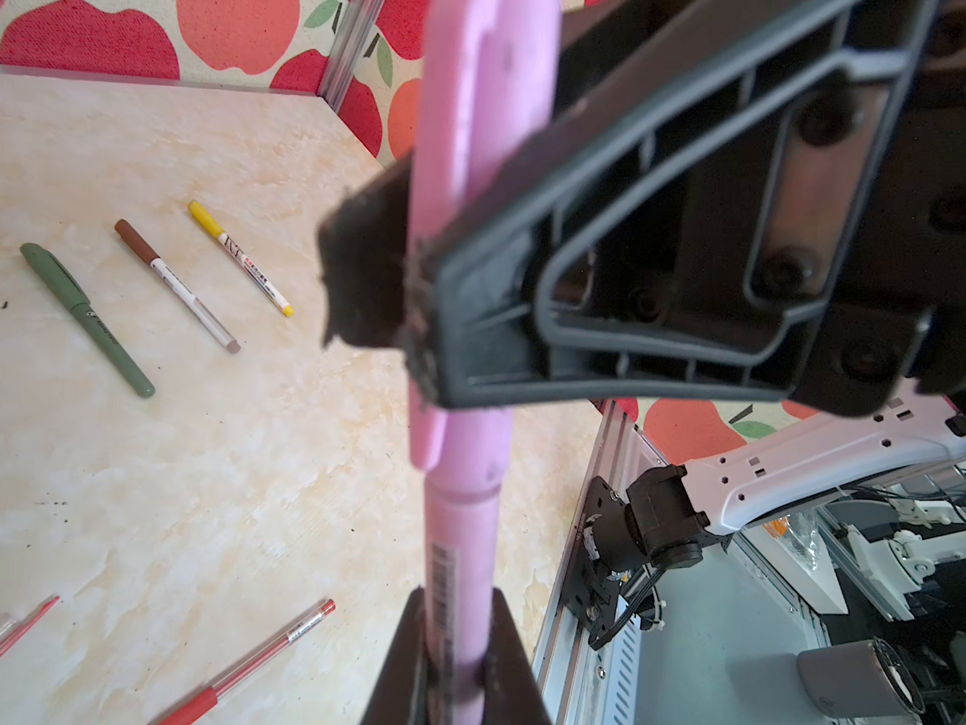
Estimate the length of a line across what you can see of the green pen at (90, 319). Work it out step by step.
Actual size ≈ 13.8 cm
Opposite edges: (29, 243), (152, 394)
Size in the image = √((152 − 29)² + (394 − 243)²) = 195 px
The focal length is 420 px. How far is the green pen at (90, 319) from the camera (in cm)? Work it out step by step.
Distance = focal length × actual size ÷ size in the image = 420 × 13.8 ÷ 195 = 29.7 cm
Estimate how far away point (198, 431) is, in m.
0.33
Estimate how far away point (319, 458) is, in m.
0.37
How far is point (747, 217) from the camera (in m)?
0.07
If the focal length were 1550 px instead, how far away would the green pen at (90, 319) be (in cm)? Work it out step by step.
Distance = focal length × actual size ÷ size in the image = 1550 × 13.8 ÷ 195 = 109.7 cm
